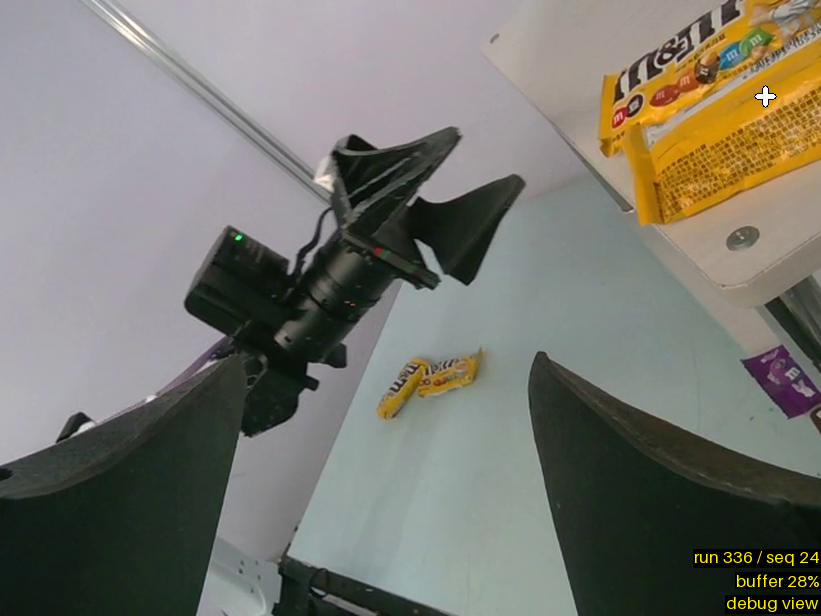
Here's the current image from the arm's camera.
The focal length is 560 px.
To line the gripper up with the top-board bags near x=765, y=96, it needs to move 15.0 cm to the right.
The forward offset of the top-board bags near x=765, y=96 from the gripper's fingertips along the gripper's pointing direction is 11.9 cm.
